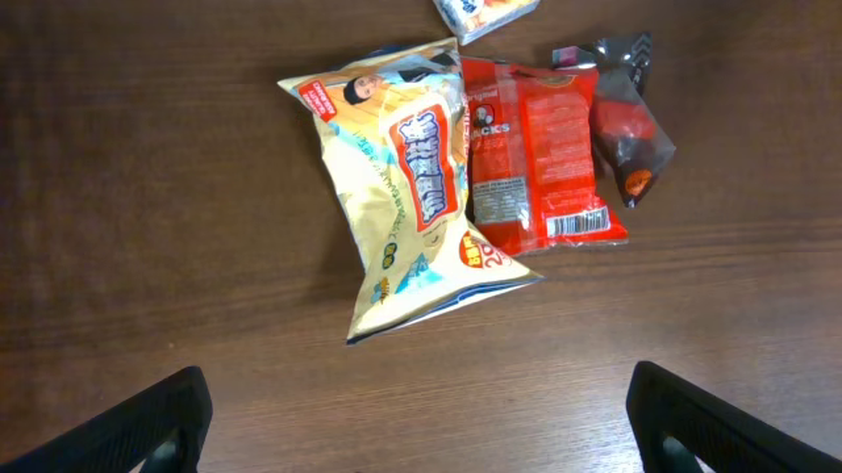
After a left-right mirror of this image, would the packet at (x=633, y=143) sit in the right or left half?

Left

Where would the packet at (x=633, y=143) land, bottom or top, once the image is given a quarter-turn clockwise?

Bottom

